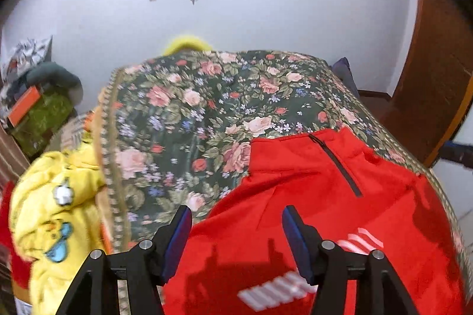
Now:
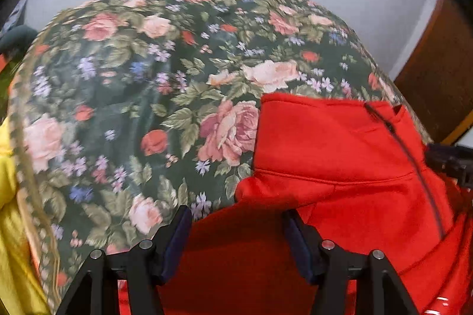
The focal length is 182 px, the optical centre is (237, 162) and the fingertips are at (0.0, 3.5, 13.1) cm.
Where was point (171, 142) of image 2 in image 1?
[209, 165]
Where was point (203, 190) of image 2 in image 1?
[226, 185]
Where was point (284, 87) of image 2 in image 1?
[263, 133]
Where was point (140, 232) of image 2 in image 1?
[192, 211]
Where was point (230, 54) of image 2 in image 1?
[237, 113]
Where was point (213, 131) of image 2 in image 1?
[230, 158]
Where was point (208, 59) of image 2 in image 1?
[224, 117]
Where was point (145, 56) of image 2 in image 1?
[189, 117]
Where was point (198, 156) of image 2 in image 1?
[223, 170]
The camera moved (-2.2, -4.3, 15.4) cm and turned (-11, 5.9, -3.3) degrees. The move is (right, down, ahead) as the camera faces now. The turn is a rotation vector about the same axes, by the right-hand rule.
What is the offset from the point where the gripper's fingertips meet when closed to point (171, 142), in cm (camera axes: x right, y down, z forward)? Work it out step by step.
In image 1: (209, 165)
Lens distortion: small
Without the rotation = (209, 165) rotated by (11, -5.9, 3.3) degrees = (190, 127)
Disparity in x = 190 - 171 = 19 px
Pixels from centre = 190 - 237 = -47 px
Depth = (focal length * move right - pixels from centre * move ahead) / disparity = (182 * (-2.2) - (-47) * 15.4) / 19 = (-400.4 - (-723.8)) / 19 = 323.4 / 19 = 17.0 cm
Right of the camera ≈ -6.5 cm
Down from the camera ≈ -2.0 cm
Offset = (right, down, depth) - fingertips = (-6.5, -2.0, 17.0) - (0.0, 3.5, 13.1) = (-6.5, -5.5, 3.9) cm
If I closed now, would that point be between the fingertips? no
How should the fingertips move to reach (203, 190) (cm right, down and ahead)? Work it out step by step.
In image 1: (226, 185)
Lens distortion: small
Without the rotation = (226, 185) rotated by (11, -5.9, 3.3) degrees = (207, 149)
Disparity in y = 149 - 190 = -41 px
Pixels from centre = 149 - 162 = -13 px
Depth = (focal length * move down - pixels from centre * move ahead) / disparity = (182 * (-4.3) - (-13) * 15.4) / (-41) = (-782.6 - (-200.2)) / (-41) = -582.4 / (-41) = 14.2 cm
Right of the camera = (x - centre x) * depth / focal length = (203 - 237) * 14.2 / 182 = -2.7 cm
Down from the camera = (y - centre y) * depth / focal length = (190 - 162) * 14.2 / 182 = 2.2 cm
Offset = (right, down, depth) - fingertips = (-2.7, 2.2, 14.2) - (0.0, 3.5, 13.1) = (-2.7, -1.3, 1.1) cm
If I closed now, would that point be between the fingertips? maybe
